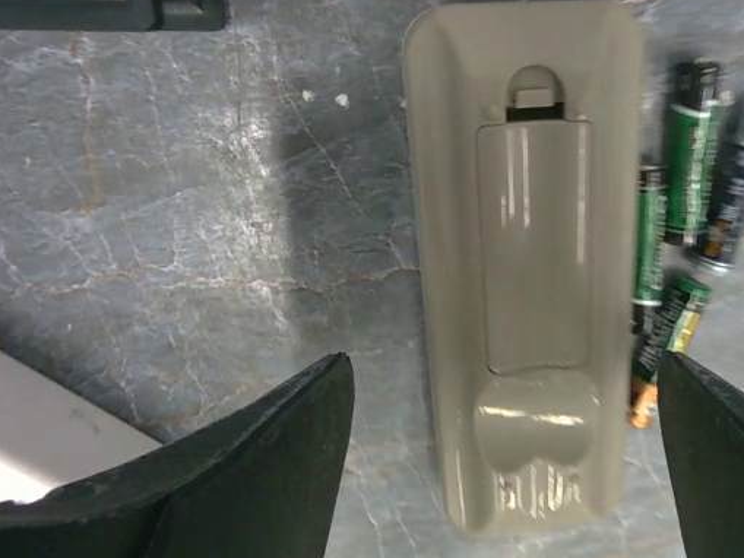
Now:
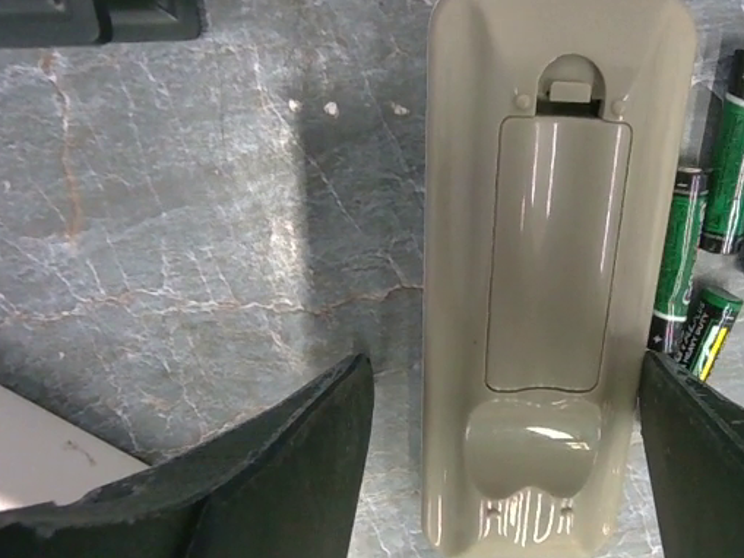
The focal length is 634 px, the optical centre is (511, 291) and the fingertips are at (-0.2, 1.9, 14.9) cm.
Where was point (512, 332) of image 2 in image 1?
[507, 319]
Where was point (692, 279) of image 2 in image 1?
[660, 267]
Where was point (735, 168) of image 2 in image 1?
[688, 168]
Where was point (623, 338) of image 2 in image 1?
[608, 324]
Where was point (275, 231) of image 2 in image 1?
[284, 213]
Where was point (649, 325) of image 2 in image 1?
[631, 312]
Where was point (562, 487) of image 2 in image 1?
[566, 458]
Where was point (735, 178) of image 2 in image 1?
[688, 177]
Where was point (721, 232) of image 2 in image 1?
[681, 227]
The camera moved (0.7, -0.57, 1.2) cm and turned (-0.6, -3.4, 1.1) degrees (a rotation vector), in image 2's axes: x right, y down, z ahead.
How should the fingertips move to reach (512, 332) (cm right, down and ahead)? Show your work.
Same point in image 1: (507, 319)
Lens distortion: small
Corrected for the turn = (507, 319) rotated by (0.6, 3.4, -1.1) degrees = (545, 312)
Parallax in x = 545 - 512 = 33 px
Pixels from centre = 545 - 511 = 34 px
Depth = (focal length * move right - pixels from centre * move ahead) / parallax = (634 * 0.7 - 34 * 1.2) / 33 = (443.8 - 40.8) / 33 = 403 / 33 = 12.2 cm
Right of the camera = (x - centre x) * depth / focal length = (512 - 511) * 12.2 / 634 = 0.0 cm
Down from the camera = (y - centre y) * depth / focal length = (332 - 291) * 12.2 / 634 = 0.8 cm
Offset = (right, down, depth) - fingertips = (0.0, 0.8, 12.2) - (-0.2, 1.9, 14.9) = (0.2, -1.1, -2.7) cm
Is that point where the fingertips would close? no
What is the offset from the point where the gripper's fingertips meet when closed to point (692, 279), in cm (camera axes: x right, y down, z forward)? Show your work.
Same point in image 1: (660, 267)
Lens distortion: small
Corrected for the turn = (660, 267) rotated by (0.6, 3.4, -1.1) degrees = (700, 257)
Parallax in y = 257 - 279 = -22 px
Pixels from centre = 257 - 291 = -34 px
Depth = (focal length * move down - pixels from centre * move ahead) / parallax = (634 * (-0.57) - (-34) * 1.2) / (-22) = (-361.38 - (-40.8)) / (-22) = -320.58 / (-22) = 14.6 cm
Right of the camera = (x - centre x) * depth / focal length = (692 - 511) * 14.6 / 634 = 4.2 cm
Down from the camera = (y - centre y) * depth / focal length = (279 - 291) * 14.6 / 634 = -0.3 cm
Offset = (right, down, depth) - fingertips = (4.2, -0.3, 14.6) - (-0.2, 1.9, 14.9) = (4.4, -2.2, -0.3) cm
Is that point where the fingertips would close? maybe
